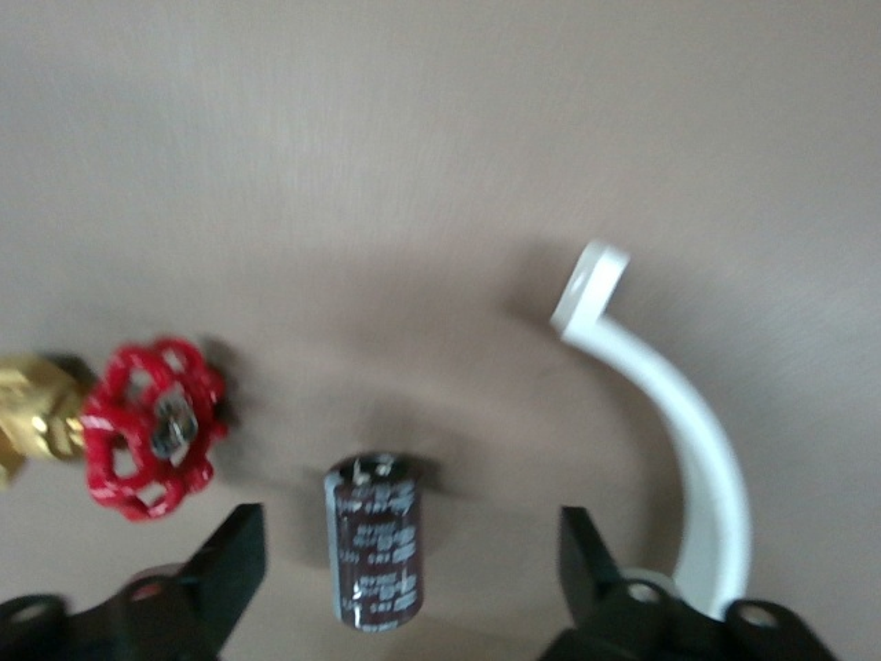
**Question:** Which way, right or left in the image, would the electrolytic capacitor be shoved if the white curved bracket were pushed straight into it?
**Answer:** left

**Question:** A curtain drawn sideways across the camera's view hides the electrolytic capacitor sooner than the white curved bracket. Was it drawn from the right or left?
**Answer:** left

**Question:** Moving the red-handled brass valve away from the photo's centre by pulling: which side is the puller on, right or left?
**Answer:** left

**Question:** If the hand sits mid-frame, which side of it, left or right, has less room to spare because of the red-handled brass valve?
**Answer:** left

